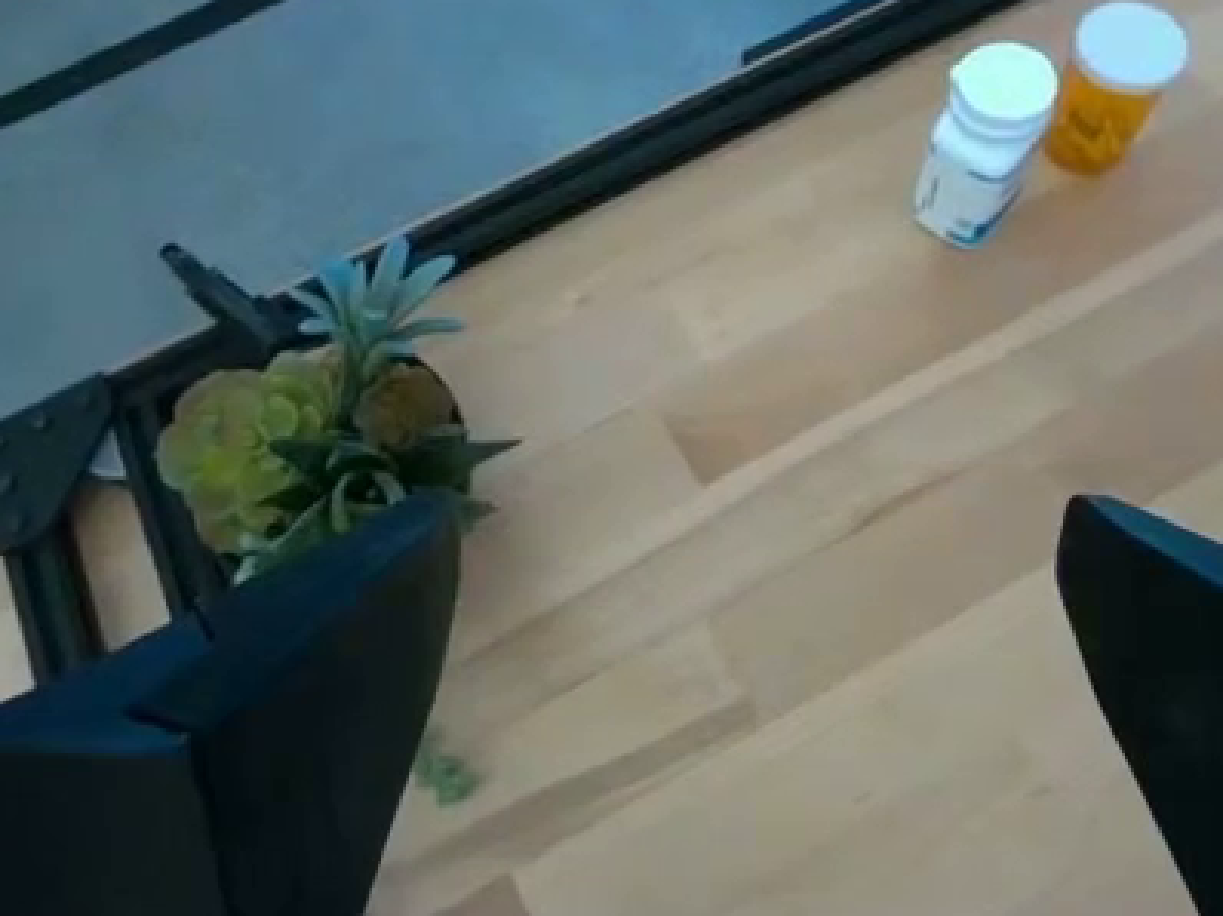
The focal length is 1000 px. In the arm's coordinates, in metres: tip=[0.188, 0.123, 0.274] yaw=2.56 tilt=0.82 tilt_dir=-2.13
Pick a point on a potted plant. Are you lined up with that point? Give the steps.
Potted plant: pixel (305, 438)
Going straight down, the gripper lands at: (712, 789)
Offset right in the picture ≈ -0.133 m
Offset up in the picture ≈ 0.099 m
Picture right, in the arm's axes = (cos(yaw), sin(yaw)) = (cos(2.56), sin(2.56)) = (-0.836, 0.549)
Picture up, in the arm's axes = (-sin(yaw), cos(yaw)) = (-0.549, -0.836)
Move = offset right * picture right + offset up * picture up = -0.133 * (-0.836, 0.549) + 0.099 * (-0.549, -0.836) = (0.057, -0.156) m
Target = tip + move = (0.188, 0.123) + (0.057, -0.156) = (0.245, -0.033) m
Length of the move = sqrt(0.057^2 + (-0.156)^2) = 0.166 m
Lined up (within 0.02 m)? 0.166 >= 0.02, so no
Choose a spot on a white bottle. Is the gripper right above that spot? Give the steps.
White bottle: pixel (987, 130)
Going straight down, the gripper lands at: (712, 789)
Offset right in the picture ≈ 0.111 m
Offset up in the picture ≈ 0.233 m
Picture right, in the arm's axes = (cos(yaw), sin(yaw)) = (cos(2.56), sin(2.56)) = (-0.836, 0.549)
Picture up, in the arm's axes = (-sin(yaw), cos(yaw)) = (-0.549, -0.836)
Move = offset right * picture right + offset up * picture up = 0.111 * (-0.836, 0.549) + 0.233 * (-0.549, -0.836) = (-0.221, -0.134) m
Target = tip + move = (0.188, 0.123) + (-0.221, -0.134) = (-0.033, -0.011) m
Length of the move = sqrt((-0.221)^2 + (-0.134)^2) = 0.258 m
Lined up (within 0.02 m)? 0.258 >= 0.02, so no
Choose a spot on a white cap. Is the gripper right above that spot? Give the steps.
White cap: pixel (1132, 44)
Going straight down, the gripper lands at: (712, 789)
Offset right in the picture ≈ 0.180 m
Offset up in the picture ≈ 0.282 m
Picture right, in the arm's axes = (cos(yaw), sin(yaw)) = (cos(2.56), sin(2.56)) = (-0.836, 0.549)
Picture up, in the arm's axes = (-sin(yaw), cos(yaw)) = (-0.549, -0.836)
Move = offset right * picture right + offset up * picture up = 0.180 * (-0.836, 0.549) + 0.282 * (-0.549, -0.836) = (-0.305, -0.137) m
Target = tip + move = (0.188, 0.123) + (-0.305, -0.137) = (-0.117, -0.014) m
Length of the move = sqrt((-0.305)^2 + (-0.137)^2) = 0.334 m
Lined up (within 0.02 m)? 0.334 >= 0.02, so no
